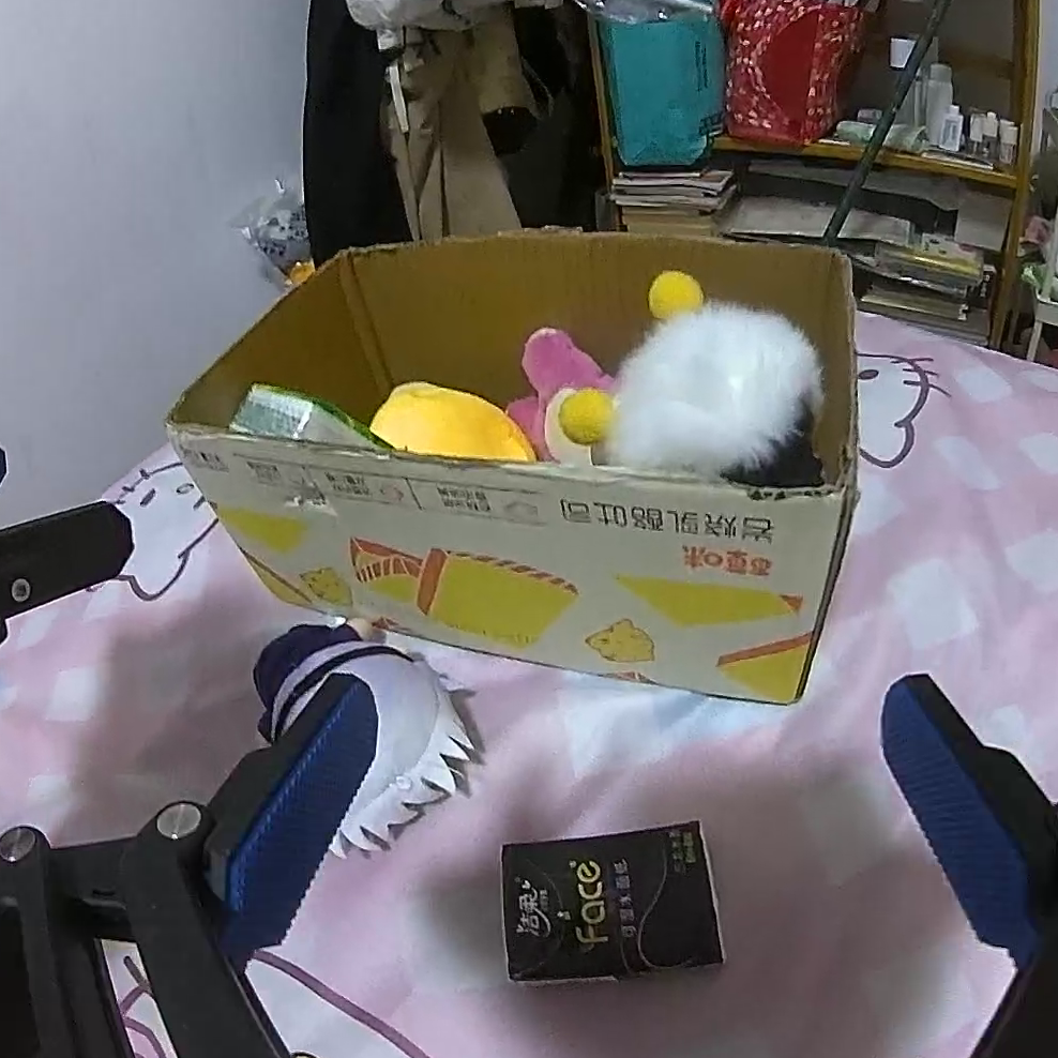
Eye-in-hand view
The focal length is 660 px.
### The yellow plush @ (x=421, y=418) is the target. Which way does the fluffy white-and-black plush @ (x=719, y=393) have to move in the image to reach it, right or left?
left

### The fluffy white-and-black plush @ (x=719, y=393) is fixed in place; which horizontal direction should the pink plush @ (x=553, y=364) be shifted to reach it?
right

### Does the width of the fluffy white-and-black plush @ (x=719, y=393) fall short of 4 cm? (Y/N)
N

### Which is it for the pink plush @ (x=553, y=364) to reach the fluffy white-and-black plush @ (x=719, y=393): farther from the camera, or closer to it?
closer

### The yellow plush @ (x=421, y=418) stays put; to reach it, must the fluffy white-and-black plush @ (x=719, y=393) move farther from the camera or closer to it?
farther

